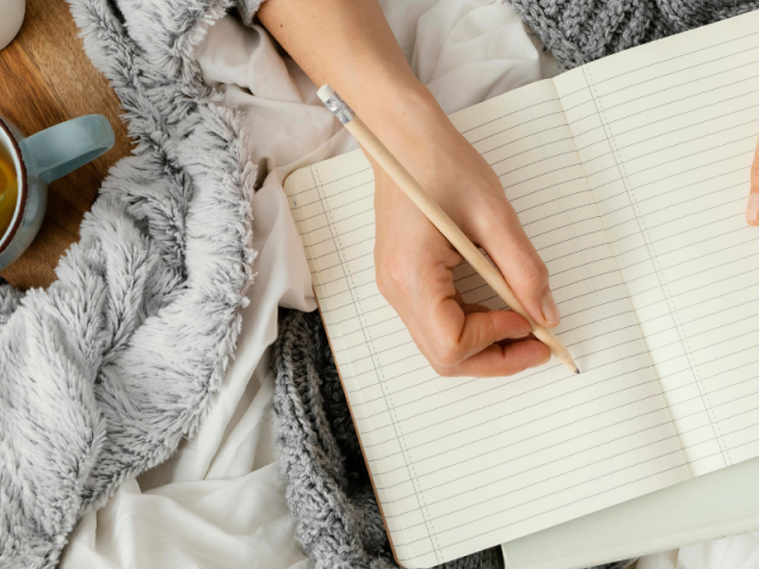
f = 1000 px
Q: Quick one: depth of the pencil at pixel (439, 217)?
A) 93.5 cm B) 23.1 cm C) 46.4 cm
A: C)
Q: Determine the distance from the lined notebook page at pixel (494, 422) to the pencil at pixel (439, 217).
A) 3.0 cm B) 12.9 cm C) 7.9 cm D) 4.8 cm
A: B)
Q: please estimate depth for the lined notebook page at pixel (494, 422)
A) 26.5 cm B) 52.4 cm
A: B)
Q: How far is the point at (579, 264) from me, looking through this camera?
A) 118.2 cm B) 566.5 cm C) 258.8 cm D) 54.0 cm
A: D)
Q: How far is the point at (312, 452) from me, looking through this camera?
A) 53.4 cm B) 32.7 cm
A: A)
